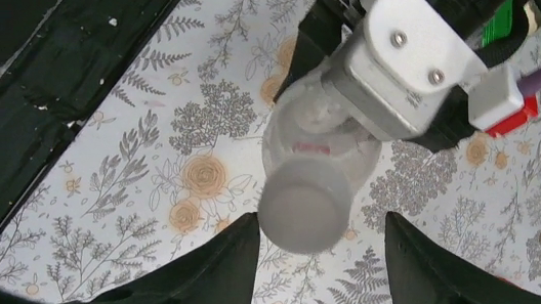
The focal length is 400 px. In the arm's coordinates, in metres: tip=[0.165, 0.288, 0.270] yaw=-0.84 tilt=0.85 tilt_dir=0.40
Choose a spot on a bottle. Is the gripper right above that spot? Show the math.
Bottle: at (321, 156)
Going straight down, the gripper lands at: (321, 222)
Error right in the picture ≈ -0.003 m
Error up in the picture ≈ 0.025 m
Picture right, in the arm's axes = (cos(yaw), sin(yaw)) = (cos(-0.84), sin(-0.84)) = (0.667, -0.745)
Picture up, in the arm's axes = (-sin(yaw), cos(yaw)) = (0.745, 0.667)
Move = error right × picture right + error up × picture up = -0.003 × (0.667, -0.745) + 0.025 × (0.745, 0.667) = (0.017, 0.019) m
Target = tip + move = (0.165, 0.288) + (0.017, 0.019) = (0.182, 0.307) m
Distance to move = √(0.017² + 0.019²) = 0.025 m
Lined up (within 0.02 m)? 0.025 ≥ 0.02, so no
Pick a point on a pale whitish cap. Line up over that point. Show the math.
Pale whitish cap: at (305, 204)
Going straight down, the gripper lands at: (321, 222)
Error right in the picture ≈ -0.010 m
Error up in the picture ≈ 0.009 m
Picture right, in the arm's axes = (cos(yaw), sin(yaw)) = (cos(-0.84), sin(-0.84)) = (0.667, -0.745)
Picture up, in the arm's axes = (-sin(yaw), cos(yaw)) = (0.745, 0.667)
Move = error right × picture right + error up × picture up = -0.010 × (0.667, -0.745) + 0.009 × (0.745, 0.667) = (0.000, 0.013) m
Target = tip + move = (0.165, 0.288) + (0.000, 0.013) = (0.165, 0.301) m
Distance to move = √(0.000² + 0.013²) = 0.013 m
Lined up already (within 0.02 m)? 0.013 < 0.02, so yes
